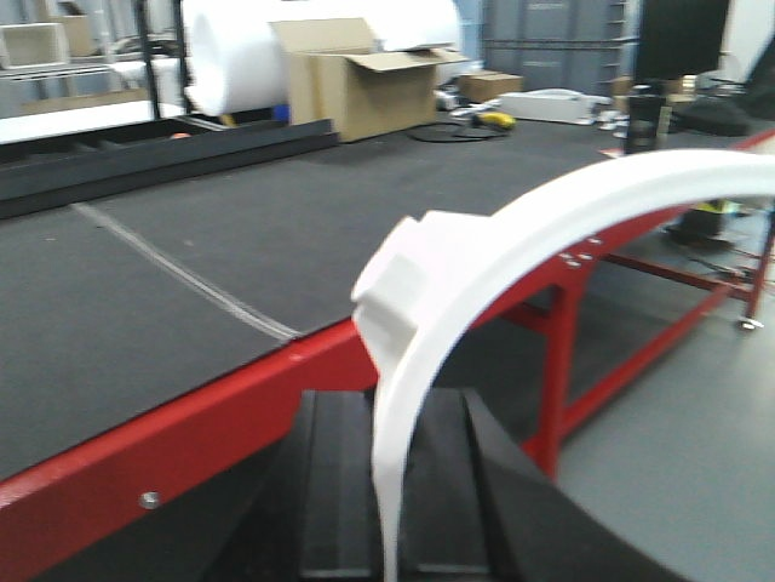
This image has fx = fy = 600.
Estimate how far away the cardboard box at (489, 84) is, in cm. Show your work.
Real size: about 27.1 cm
Edges: (461, 91), (521, 77)
Size in pixels = sqrt((521 - 461)^2 + (91 - 77)^2) = 62 px
Distance from the camera = focal length * real size / size in pixels = 600 * 27.1 / 62 = 262.3 cm
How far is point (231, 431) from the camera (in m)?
0.63
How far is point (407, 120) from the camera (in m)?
2.32
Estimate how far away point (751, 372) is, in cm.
224.5
